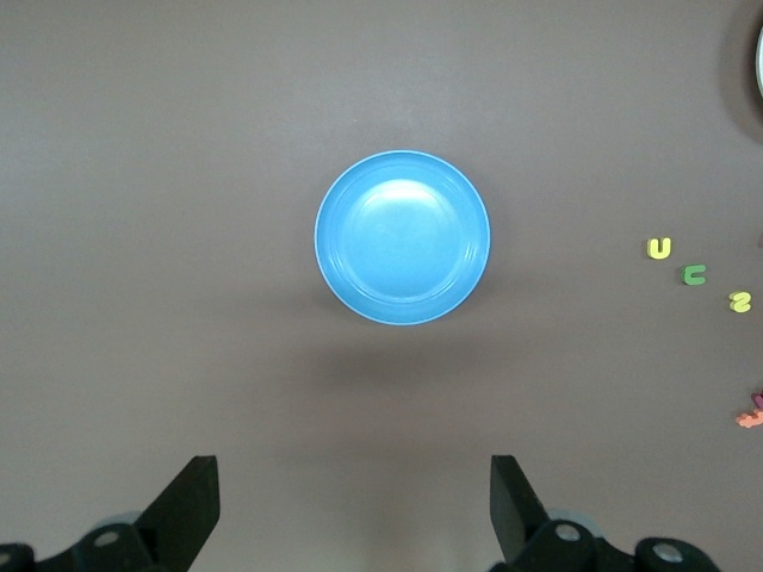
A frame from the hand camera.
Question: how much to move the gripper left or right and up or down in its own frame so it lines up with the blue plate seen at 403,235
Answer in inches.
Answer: 1.2 to the right, 3.7 up

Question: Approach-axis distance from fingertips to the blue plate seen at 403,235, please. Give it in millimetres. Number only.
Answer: 383

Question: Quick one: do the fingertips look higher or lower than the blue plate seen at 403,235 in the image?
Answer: lower

